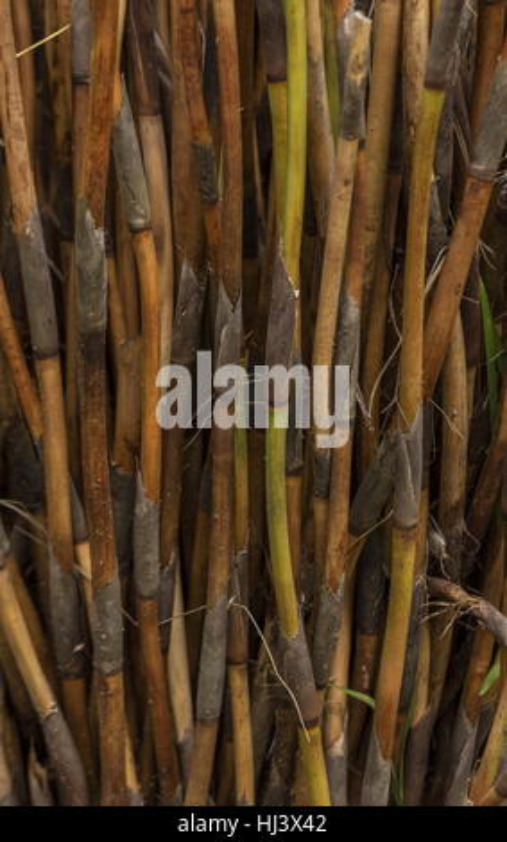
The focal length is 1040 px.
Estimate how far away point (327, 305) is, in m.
0.560
